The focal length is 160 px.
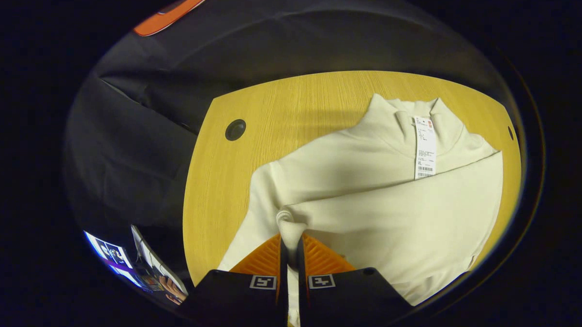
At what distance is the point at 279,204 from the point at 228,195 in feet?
0.377

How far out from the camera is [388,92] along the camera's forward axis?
0.234 meters

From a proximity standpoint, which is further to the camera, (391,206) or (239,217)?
(239,217)

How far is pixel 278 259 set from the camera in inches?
3.65

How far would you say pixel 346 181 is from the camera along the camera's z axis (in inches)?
7.61

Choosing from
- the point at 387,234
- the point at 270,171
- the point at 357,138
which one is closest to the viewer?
the point at 387,234

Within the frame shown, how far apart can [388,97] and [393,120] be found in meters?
0.076

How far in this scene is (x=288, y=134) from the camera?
0.267 metres

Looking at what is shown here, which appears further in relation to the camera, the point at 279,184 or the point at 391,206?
the point at 279,184

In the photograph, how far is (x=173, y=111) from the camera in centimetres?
45.4

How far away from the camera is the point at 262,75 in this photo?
328 mm

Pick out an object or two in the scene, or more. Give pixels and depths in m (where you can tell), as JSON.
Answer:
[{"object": "garment", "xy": [368, 203], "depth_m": 0.166}, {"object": "white paper tag", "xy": [425, 148]}, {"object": "table", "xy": [223, 179], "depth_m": 0.283}]

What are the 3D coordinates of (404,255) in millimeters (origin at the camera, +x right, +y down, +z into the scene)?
(145, 133, 122)

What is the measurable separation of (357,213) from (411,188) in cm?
8.4

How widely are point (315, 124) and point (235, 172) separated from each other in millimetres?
175

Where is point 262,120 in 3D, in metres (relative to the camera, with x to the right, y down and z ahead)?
(-0.056, -0.098, 0.297)

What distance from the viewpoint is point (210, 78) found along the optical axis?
32.7 centimetres

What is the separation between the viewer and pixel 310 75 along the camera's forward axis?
0.304 m
